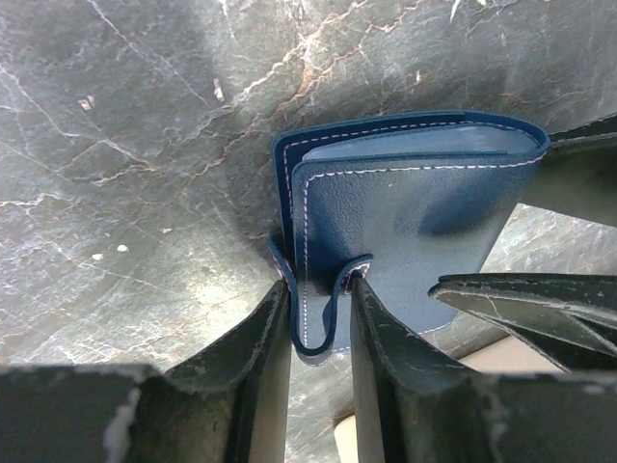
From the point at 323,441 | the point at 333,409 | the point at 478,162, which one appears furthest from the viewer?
the point at 323,441

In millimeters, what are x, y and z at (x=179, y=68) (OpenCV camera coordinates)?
(-30, -39, 100)

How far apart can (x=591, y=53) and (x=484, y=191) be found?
6.8 centimetres

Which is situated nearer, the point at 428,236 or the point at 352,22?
the point at 352,22

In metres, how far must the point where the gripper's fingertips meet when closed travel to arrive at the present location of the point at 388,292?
0.026

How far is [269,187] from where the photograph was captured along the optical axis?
0.130 meters

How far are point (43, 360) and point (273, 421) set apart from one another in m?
0.113

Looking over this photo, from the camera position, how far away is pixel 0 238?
112mm

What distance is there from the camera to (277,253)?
14.3 cm

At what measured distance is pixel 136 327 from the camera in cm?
14.9

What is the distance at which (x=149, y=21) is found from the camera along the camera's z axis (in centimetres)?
9.2

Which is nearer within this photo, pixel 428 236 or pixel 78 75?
pixel 78 75

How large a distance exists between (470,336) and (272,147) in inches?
7.37

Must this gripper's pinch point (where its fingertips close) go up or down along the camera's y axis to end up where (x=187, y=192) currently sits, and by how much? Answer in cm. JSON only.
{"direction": "up", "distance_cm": 3.0}

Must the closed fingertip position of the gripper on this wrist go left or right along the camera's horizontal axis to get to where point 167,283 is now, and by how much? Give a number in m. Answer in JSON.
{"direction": "left", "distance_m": 0.051}

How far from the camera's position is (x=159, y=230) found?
0.415 ft

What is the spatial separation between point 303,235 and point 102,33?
0.221ft

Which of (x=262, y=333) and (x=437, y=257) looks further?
(x=437, y=257)

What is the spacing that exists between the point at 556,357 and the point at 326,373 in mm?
116

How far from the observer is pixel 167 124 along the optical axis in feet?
0.351

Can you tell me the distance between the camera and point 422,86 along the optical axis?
0.408ft

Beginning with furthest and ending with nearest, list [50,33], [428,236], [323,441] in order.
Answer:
[323,441] > [428,236] > [50,33]

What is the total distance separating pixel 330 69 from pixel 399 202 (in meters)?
0.041

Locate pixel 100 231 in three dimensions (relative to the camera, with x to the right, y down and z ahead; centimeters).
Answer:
(-5.9, 0.0, 12.0)

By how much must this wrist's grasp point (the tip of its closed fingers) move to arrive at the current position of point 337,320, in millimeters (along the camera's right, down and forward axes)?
(7, 14, 5)

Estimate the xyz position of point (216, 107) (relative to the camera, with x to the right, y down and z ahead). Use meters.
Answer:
(-0.024, -0.032, 0.108)

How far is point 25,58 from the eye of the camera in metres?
0.089
